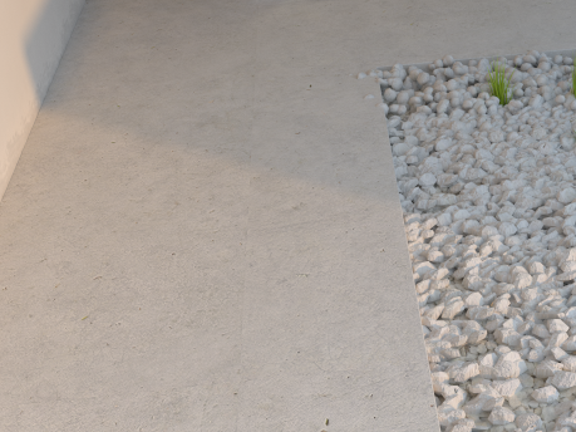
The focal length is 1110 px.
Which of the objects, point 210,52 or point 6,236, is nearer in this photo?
point 6,236

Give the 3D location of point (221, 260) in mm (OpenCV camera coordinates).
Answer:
(-161, 111, 2774)

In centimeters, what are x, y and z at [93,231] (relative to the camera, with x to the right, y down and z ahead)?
(-50, 5, 298)

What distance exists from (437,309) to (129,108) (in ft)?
4.95

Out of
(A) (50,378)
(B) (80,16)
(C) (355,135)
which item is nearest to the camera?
(A) (50,378)

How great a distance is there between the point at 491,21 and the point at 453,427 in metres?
2.17

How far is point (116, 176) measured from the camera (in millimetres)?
3241

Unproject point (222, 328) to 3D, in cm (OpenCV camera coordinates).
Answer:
(-15, 25, 251)

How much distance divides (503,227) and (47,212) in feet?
4.02

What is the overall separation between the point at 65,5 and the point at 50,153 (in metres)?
1.03

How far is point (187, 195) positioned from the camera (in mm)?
3093

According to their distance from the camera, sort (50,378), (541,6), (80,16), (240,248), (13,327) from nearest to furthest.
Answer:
(50,378)
(13,327)
(240,248)
(541,6)
(80,16)

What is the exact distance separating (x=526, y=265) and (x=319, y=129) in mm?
944

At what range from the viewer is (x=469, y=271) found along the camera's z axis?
2633 mm

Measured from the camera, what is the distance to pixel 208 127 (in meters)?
3.46

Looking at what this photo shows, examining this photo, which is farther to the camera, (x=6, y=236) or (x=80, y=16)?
(x=80, y=16)

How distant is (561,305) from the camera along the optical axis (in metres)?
2.47

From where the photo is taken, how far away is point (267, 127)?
3416 mm

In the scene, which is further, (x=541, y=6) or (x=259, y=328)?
(x=541, y=6)

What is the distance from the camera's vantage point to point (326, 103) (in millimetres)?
3520

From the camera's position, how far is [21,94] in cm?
354

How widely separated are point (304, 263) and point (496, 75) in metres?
1.04

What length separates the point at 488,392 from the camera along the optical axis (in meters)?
2.24
